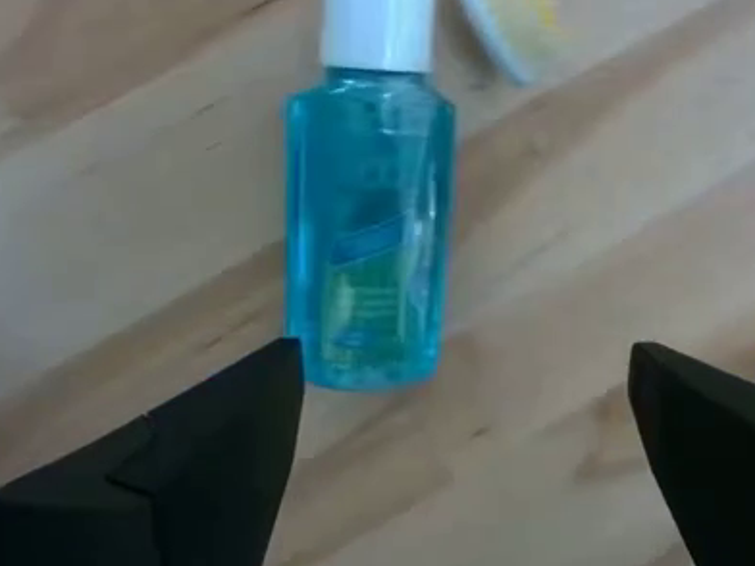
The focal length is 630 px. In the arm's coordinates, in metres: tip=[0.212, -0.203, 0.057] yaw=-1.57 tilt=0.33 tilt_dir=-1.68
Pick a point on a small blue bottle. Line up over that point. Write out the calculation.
Small blue bottle: at (364, 193)
Spot straight below the gripper: (415, 295)
Gap right in the image ≈ -0.010 m
Gap up in the image ≈ 0.024 m
Image right, in the arm's axes = (cos(yaw), sin(yaw)) = (cos(-1.57), sin(-1.57)) = (0.001, -1.000)
Image up, in the arm's axes = (-sin(yaw), cos(yaw)) = (1.000, 0.001)
Move = gap right × image right + gap up × image up = -0.010 × (0.001, -1.000) + 0.024 × (1.000, 0.001) = (0.024, 0.010) m
Goal = tip + move = (0.212, -0.203) + (0.024, 0.010) = (0.236, -0.193) m
Distance to move = √(0.024² + 0.010²) = 0.026 m
Already lined up (within 0.02 m)? 0.026 ≥ 0.02, so no
